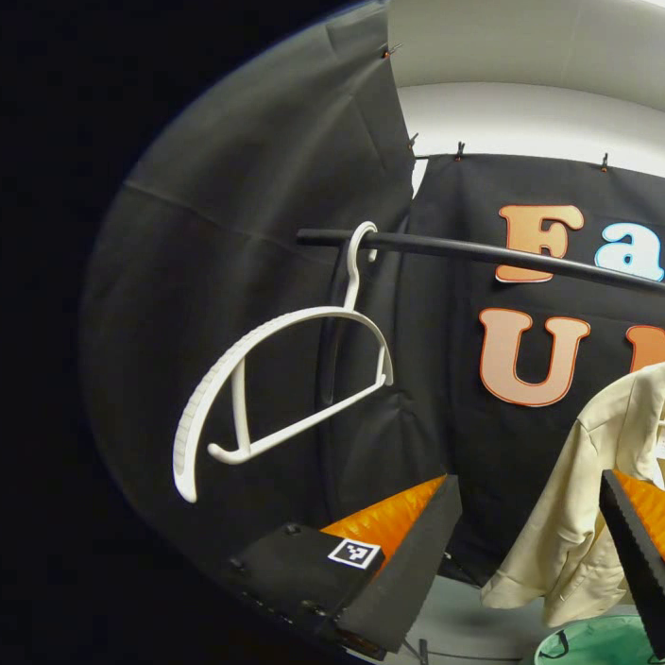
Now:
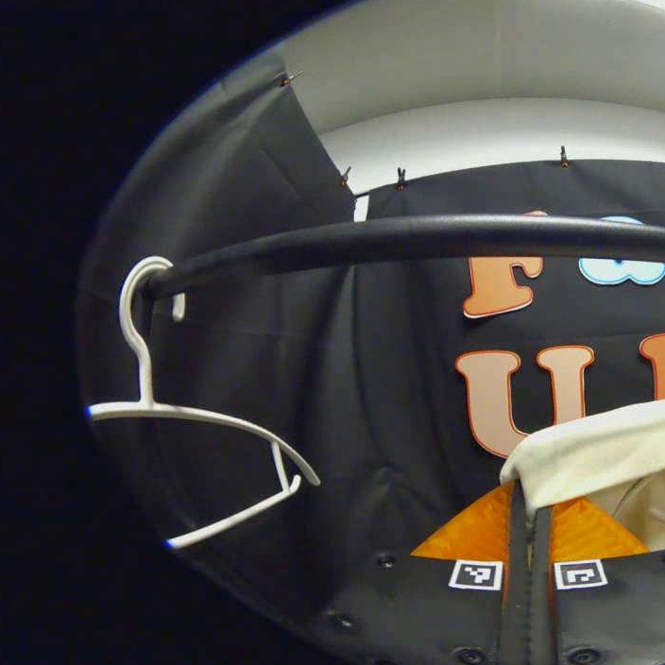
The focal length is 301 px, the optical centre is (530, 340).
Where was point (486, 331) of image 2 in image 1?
[509, 294]
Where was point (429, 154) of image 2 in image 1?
[486, 131]
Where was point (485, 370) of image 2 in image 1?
[502, 325]
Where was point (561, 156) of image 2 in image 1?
[603, 161]
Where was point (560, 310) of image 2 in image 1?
[571, 289]
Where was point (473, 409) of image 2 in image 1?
[485, 355]
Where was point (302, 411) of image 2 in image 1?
[347, 335]
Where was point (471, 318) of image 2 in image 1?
[500, 282]
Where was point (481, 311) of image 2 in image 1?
[510, 277]
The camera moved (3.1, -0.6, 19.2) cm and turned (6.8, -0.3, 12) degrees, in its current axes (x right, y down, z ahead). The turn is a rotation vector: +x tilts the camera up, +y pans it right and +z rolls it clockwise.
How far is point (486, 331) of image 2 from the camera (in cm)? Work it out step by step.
In image 1: (509, 294)
Lens distortion: too large to triangulate
Depth: about 78.1 cm
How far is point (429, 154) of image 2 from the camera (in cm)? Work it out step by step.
In image 1: (486, 131)
Lens distortion: too large to triangulate
Depth: about 94.2 cm
